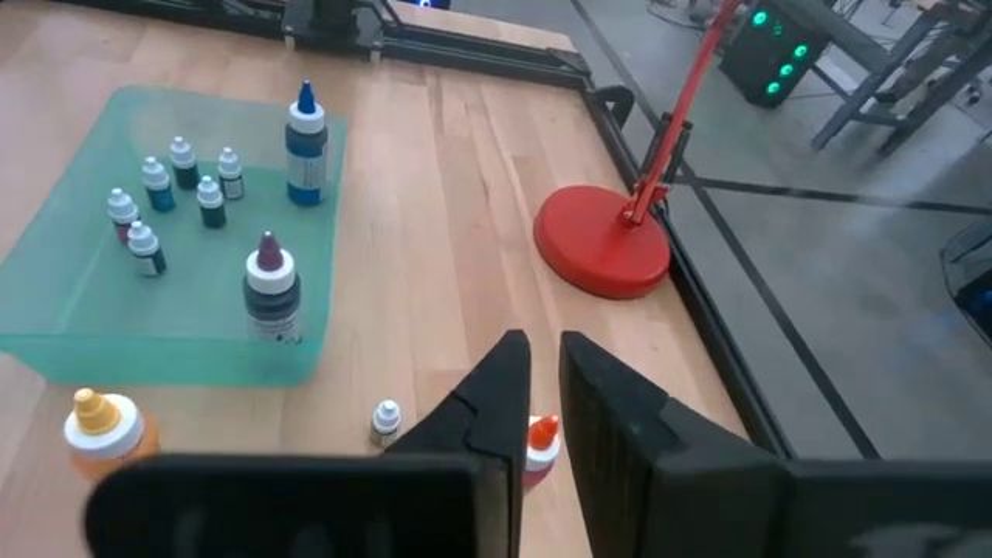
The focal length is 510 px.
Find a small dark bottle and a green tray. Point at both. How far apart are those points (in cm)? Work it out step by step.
Small dark bottle: at (208, 191), depth ≈ 40.0 cm
Green tray: at (177, 309), depth ≈ 37.0 cm
Offset in the image plane ≈ 9.2 cm
Depth offset = 40.0 - 37.0 = 3.0 cm
Total distance = √(offset in the image plane² + depth offset²) = √(9.2² + 3.0²) = 9.7 cm
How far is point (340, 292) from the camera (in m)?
0.419
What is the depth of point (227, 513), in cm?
3.7
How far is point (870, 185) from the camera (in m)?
3.139
